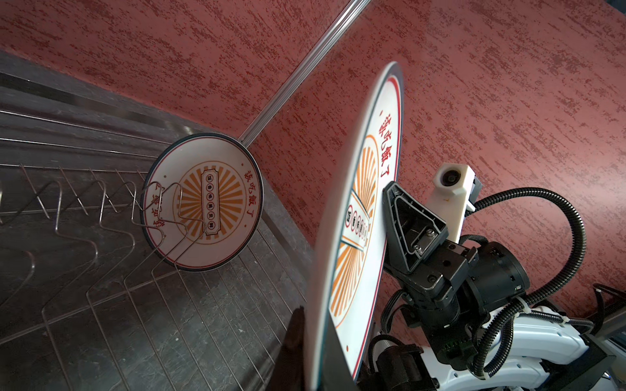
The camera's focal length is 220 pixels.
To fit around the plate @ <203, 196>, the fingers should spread 6.9 inches.
